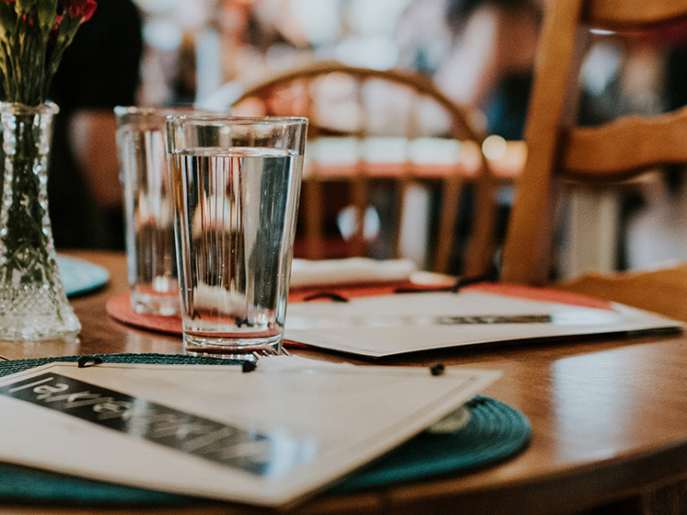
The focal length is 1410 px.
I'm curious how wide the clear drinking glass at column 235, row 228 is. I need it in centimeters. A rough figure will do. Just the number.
7
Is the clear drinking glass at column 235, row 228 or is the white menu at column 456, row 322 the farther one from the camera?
white menu
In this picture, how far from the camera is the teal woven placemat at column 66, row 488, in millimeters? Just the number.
576
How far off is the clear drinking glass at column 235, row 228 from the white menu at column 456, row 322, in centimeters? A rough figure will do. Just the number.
24
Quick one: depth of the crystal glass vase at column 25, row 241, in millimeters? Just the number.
939
